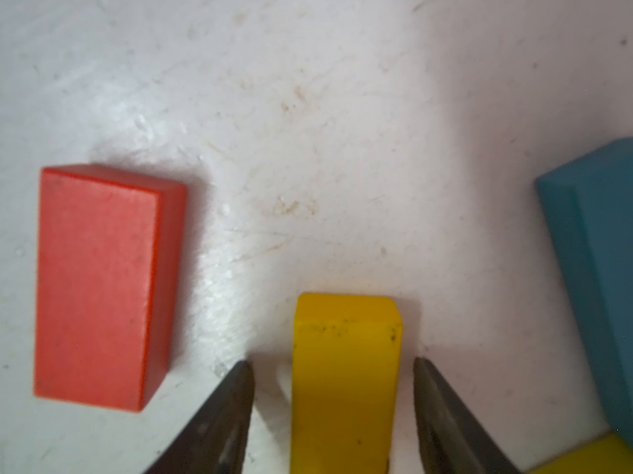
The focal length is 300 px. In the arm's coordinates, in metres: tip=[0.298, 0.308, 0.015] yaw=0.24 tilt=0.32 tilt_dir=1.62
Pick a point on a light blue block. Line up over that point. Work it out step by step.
Light blue block: at (616, 202)
Going straight down, the gripper lands at: (341, 377)
Error right in the picture ≈ 0.070 m
Error up in the picture ≈ 0.055 m
Picture right, in the arm's axes = (cos(yaw), sin(yaw)) = (cos(0.24), sin(0.24)) = (0.971, 0.238)
Picture up, in the arm's axes = (-sin(yaw), cos(yaw)) = (-0.238, 0.971)
Move = error right · picture right + error up · picture up = 0.070 · (0.971, 0.238) + 0.055 · (-0.238, 0.971) = (0.055, 0.070) m
Target = tip + move = (0.298, 0.308) + (0.055, 0.070) = (0.353, 0.378) m
Distance to move = √(0.055² + 0.070²) = 0.089 m
Lined up already (within 0.02 m)? 0.089 ≥ 0.02, so no
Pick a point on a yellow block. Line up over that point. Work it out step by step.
Yellow block: at (349, 330)
Going straight down, the gripper lands at: (341, 377)
Error right in the picture ≈ 0.001 m
Error up in the picture ≈ 0.022 m
Picture right, in the arm's axes = (cos(yaw), sin(yaw)) = (cos(0.24), sin(0.24)) = (0.971, 0.238)
Picture up, in the arm's axes = (-sin(yaw), cos(yaw)) = (-0.238, 0.971)
Move = error right · picture right + error up · picture up = 0.001 · (0.971, 0.238) + 0.022 · (-0.238, 0.971) = (-0.004, 0.022) m
Target = tip + move = (0.298, 0.308) + (-0.004, 0.022) = (0.294, 0.330) m
Distance to move = √((-0.004)² + 0.022²) = 0.022 m
Lined up already (within 0.02 m)? 0.022 ≥ 0.02, so no
